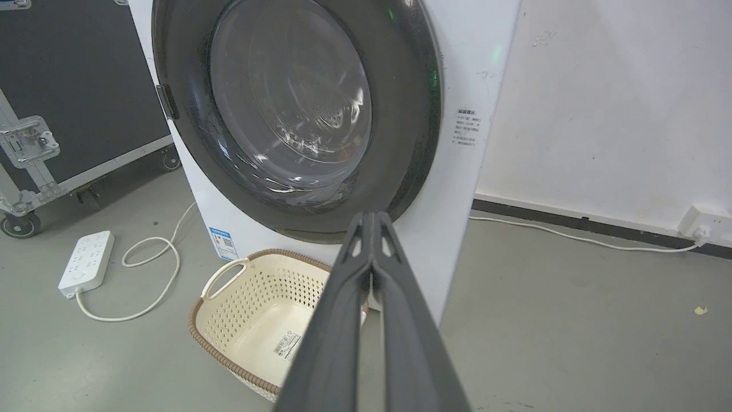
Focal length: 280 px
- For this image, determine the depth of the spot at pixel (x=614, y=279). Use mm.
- The spot at pixel (x=614, y=279) sits about 751 mm away.
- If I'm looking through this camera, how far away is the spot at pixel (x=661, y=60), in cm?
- Around 63.2 cm.
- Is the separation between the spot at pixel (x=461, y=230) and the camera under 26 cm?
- nope
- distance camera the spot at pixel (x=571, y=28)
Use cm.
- I'd estimate 66.8 cm.
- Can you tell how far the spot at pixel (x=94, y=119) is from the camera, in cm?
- It's about 92.6 cm away.
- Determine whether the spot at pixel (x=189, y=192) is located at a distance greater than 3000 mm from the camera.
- nope
